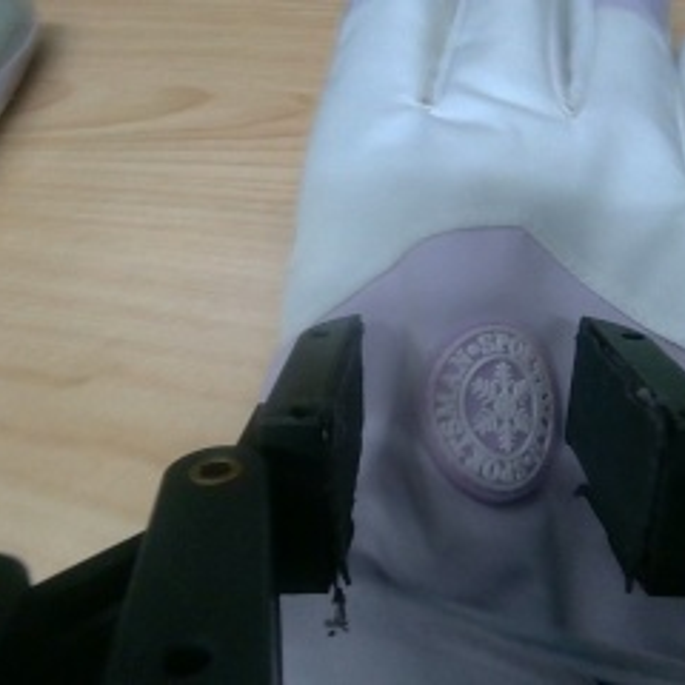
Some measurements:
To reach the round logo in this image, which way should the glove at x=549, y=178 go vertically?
down

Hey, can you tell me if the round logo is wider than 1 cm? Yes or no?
yes

